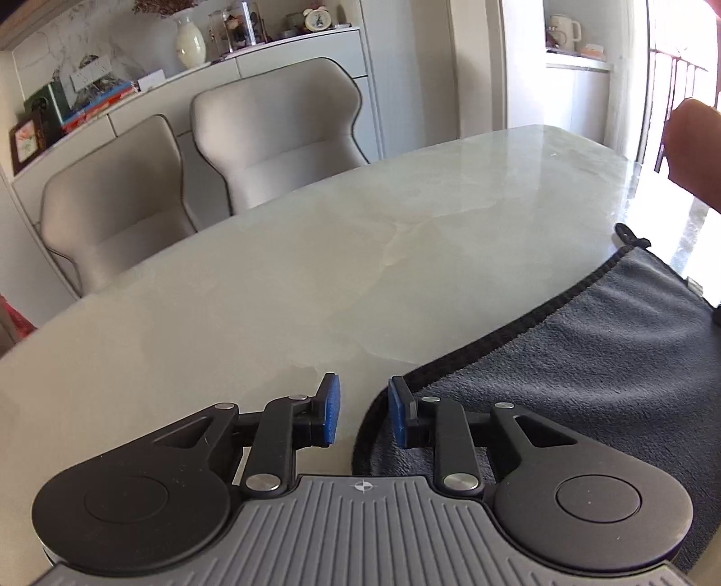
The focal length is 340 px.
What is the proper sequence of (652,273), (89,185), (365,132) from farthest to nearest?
(365,132) > (89,185) > (652,273)

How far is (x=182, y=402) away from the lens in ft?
0.624

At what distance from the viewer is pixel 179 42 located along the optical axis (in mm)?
723

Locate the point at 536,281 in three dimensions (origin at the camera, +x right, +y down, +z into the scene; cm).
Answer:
(12.3, -1.8, 21.7)

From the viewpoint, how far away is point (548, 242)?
0.245 meters

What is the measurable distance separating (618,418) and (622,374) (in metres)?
0.029

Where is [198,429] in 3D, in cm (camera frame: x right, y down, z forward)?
(-4.4, 3.3, 8.0)

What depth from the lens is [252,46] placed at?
33.07 inches

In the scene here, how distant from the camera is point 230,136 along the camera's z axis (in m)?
0.723

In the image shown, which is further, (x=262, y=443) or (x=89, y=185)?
(x=89, y=185)

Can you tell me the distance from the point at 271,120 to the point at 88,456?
840mm

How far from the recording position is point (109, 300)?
0.288 meters

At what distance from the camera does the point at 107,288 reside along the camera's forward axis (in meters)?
0.307

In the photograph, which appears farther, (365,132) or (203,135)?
(365,132)

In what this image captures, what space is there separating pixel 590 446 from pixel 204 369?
0.216 meters

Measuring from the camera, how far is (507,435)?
0.074 m

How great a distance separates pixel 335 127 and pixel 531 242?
0.758m

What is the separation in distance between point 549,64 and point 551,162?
1.317 metres

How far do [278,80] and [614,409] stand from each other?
949 millimetres

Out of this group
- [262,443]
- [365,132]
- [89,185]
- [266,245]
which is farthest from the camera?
[365,132]

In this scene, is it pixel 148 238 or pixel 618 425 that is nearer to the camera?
pixel 618 425

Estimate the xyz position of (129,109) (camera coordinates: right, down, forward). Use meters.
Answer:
(-0.658, -0.558, 0.668)

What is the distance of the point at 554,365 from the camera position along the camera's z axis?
0.162m
